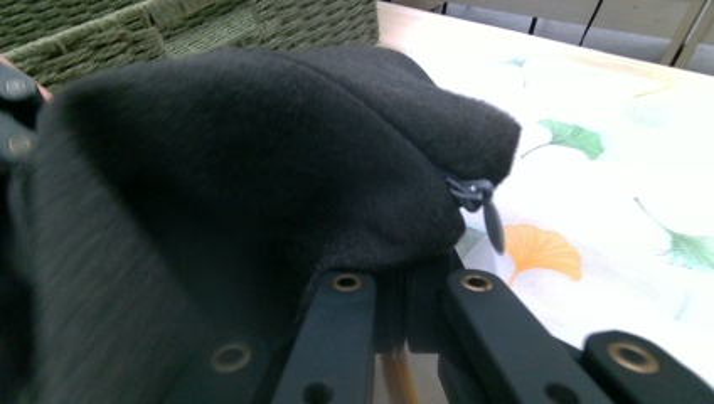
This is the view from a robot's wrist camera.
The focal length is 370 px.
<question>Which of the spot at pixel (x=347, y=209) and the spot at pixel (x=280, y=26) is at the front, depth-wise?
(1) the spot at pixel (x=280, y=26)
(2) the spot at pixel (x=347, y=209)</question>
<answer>2</answer>
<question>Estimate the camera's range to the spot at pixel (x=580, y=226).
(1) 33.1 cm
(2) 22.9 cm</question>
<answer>2</answer>
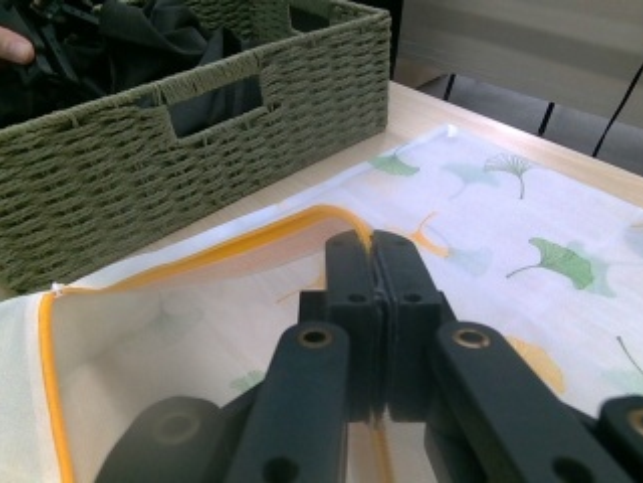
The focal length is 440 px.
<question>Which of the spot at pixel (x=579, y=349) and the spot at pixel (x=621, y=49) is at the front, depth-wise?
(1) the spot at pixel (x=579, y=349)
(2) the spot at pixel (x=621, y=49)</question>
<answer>1</answer>
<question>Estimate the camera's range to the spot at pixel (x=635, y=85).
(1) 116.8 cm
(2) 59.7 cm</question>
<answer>1</answer>
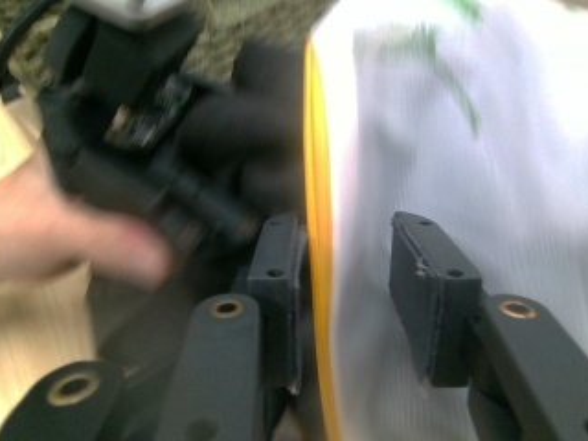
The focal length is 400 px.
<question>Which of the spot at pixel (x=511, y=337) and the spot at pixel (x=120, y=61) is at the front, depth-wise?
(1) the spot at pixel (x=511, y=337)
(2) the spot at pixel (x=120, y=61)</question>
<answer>1</answer>
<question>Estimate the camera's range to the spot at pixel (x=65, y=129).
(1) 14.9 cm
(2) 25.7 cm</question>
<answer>1</answer>
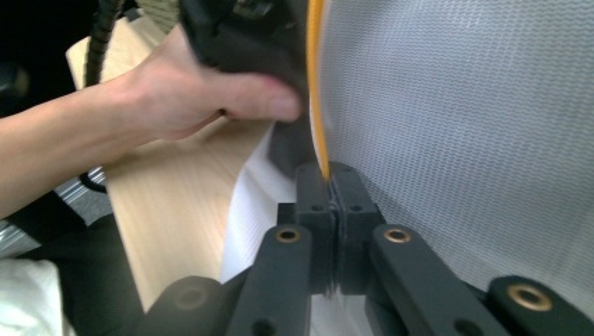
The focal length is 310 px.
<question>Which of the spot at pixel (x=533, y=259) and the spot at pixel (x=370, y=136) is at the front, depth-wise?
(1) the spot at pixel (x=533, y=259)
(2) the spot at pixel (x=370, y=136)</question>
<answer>1</answer>
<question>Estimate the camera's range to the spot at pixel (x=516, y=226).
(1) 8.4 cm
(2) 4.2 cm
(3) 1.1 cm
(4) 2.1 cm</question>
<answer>1</answer>
